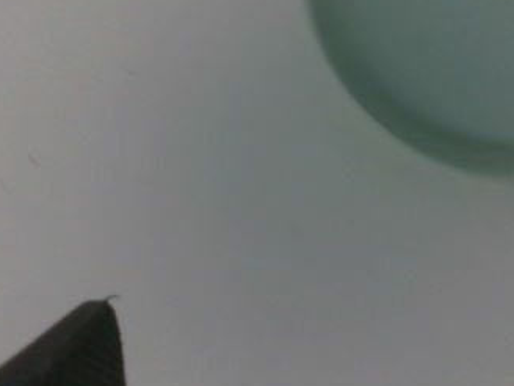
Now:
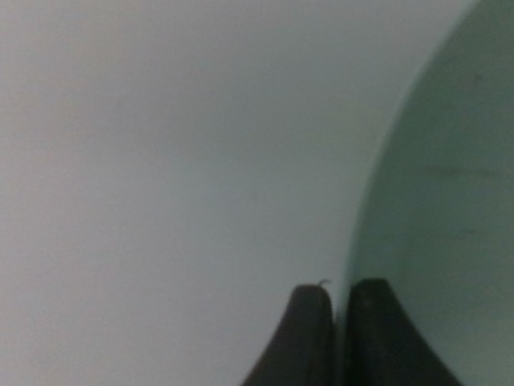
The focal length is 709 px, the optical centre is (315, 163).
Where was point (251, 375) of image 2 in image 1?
on the gripper
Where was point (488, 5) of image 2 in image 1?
out of view
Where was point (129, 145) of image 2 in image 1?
out of view
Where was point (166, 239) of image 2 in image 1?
out of view
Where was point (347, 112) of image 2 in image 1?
out of view
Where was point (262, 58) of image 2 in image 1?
out of view
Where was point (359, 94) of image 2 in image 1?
out of view
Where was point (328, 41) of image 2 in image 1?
out of view
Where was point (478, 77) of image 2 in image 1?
out of view
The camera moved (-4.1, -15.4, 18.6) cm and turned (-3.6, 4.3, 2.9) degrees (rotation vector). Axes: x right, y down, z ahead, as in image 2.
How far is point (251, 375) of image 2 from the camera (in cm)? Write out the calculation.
Match in image 1: it moves with the camera, so can't triangulate
Depth ≈ 9.3 cm
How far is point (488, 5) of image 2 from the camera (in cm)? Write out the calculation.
Match in image 1: out of view, so can't triangulate
Depth ≈ 14.6 cm
